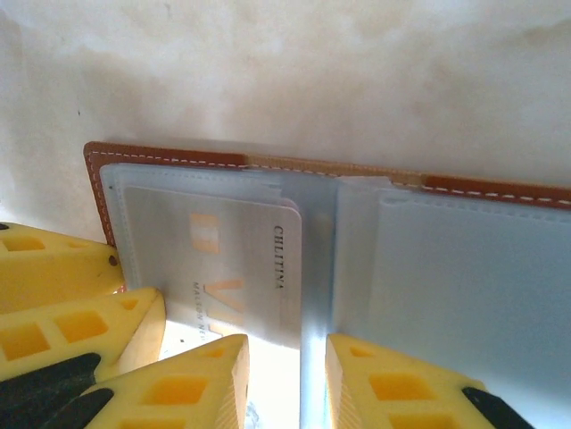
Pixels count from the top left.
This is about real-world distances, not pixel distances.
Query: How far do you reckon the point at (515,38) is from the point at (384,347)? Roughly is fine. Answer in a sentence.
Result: They're about 7cm apart.
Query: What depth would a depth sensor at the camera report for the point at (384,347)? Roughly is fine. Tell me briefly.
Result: 8cm.
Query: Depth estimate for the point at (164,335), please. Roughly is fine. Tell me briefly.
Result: 12cm from the camera.
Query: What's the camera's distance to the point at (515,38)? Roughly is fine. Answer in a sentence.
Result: It's roughly 6cm from the lens.
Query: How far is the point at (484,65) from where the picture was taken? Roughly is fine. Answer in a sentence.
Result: I'd say 7cm.
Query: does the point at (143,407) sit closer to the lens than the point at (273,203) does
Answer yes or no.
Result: Yes.
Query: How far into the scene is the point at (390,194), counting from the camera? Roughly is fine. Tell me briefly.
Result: Looks like 8cm.
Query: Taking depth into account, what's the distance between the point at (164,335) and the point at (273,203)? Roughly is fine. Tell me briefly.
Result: Around 7cm, point to point.
